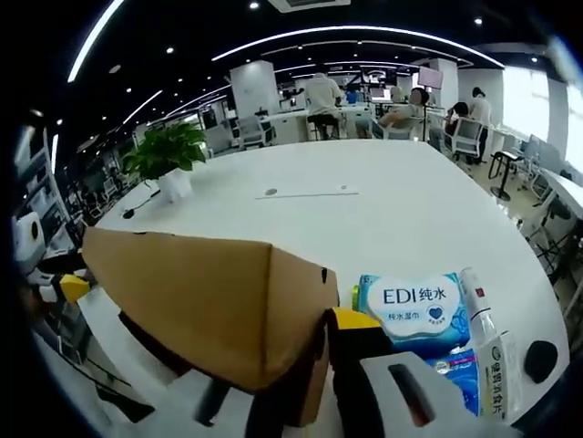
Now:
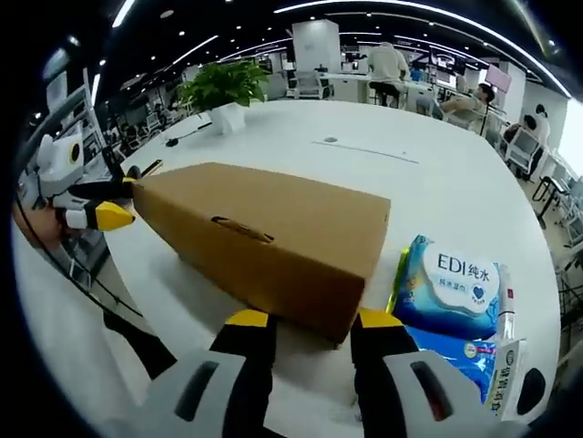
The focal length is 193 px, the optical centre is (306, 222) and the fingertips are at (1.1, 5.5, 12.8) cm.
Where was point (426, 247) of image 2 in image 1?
[370, 286]
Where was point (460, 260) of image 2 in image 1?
[408, 289]
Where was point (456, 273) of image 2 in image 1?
[406, 303]
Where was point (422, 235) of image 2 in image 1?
[366, 274]
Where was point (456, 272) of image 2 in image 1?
[406, 302]
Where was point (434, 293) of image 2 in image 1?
[386, 328]
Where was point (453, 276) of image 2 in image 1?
[402, 307]
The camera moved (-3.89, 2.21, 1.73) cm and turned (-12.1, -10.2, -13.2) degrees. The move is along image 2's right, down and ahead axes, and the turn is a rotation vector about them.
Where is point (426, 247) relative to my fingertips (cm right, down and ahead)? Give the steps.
In image 1: (370, 286)
Lens distortion: too large to triangulate
Depth by eye: about 18.1 cm
Right of the camera: about 13.2 cm
Down from the camera: about 2.7 cm
Offset = (right, down, depth) - fingertips = (13.2, 2.7, 18.1) - (1.1, 5.5, 12.8) = (12.1, -2.8, 5.3) cm
Would the fingertips close on that exact spot? no
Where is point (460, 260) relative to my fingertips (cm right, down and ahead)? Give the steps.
In image 1: (408, 289)
Lens distortion: too large to triangulate
Depth by eye: about 15.9 cm
Right of the camera: about 16.9 cm
Down from the camera: about 4.1 cm
Offset = (right, down, depth) - fingertips = (16.9, 4.1, 15.9) - (1.1, 5.5, 12.8) = (15.8, -1.4, 3.1) cm
Would the fingertips close on that exact spot? no
